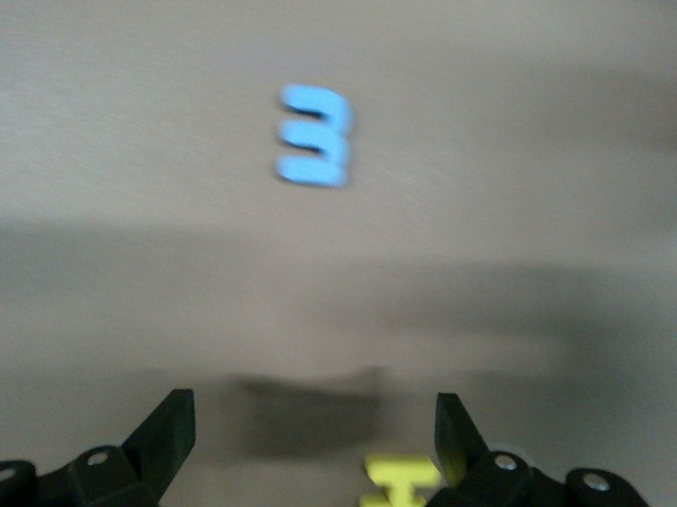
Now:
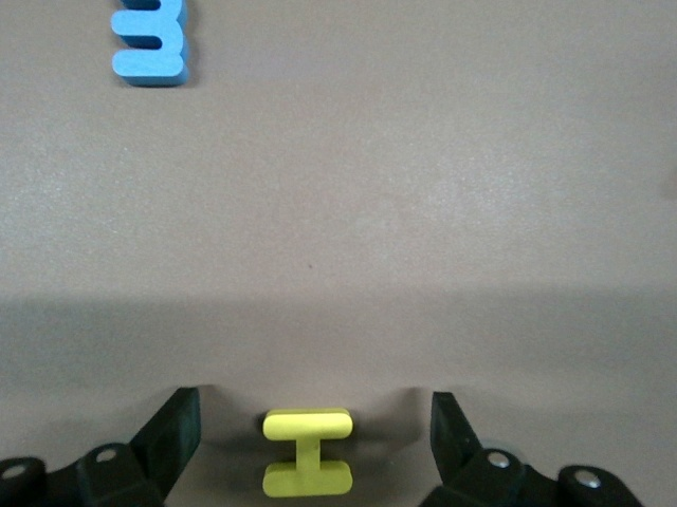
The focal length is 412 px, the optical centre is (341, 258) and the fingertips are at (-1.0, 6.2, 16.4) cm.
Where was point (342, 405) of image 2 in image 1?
[426, 454]
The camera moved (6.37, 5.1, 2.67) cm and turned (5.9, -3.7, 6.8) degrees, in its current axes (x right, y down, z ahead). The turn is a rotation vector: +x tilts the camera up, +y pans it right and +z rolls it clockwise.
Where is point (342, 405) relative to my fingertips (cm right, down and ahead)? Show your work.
Same point in image 1: (426, 454)
Lens distortion: small
Corrected for the turn = (426, 454) rotated by (-5.9, 3.7, -6.8) degrees = (487, 499)
Disparity in x = 487 - 342 = 145 px
Pixels from centre = 487 - 341 = 146 px
Depth = (focal length * move right - pixels from centre * move ahead) / disparity = (412 * 6.37 - 146 * 2.67) / 145 = (2624.44 - 389.82) / 145 = 2234.62 / 145 = 15.4 cm
Right of the camera = (x - centre x) * depth / focal length = (342 - 341) * 15.4 / 412 = 0.0 cm
Down from the camera = (y - centre y) * depth / focal length = (405 - 258) * 15.4 / 412 = 5.5 cm
From the fingertips = (right, down, depth) - fingertips = (0.0, 5.5, 15.4) - (-1.0, 6.2, 16.4) = (1.0, -0.7, -1.0) cm
Between the fingers? yes
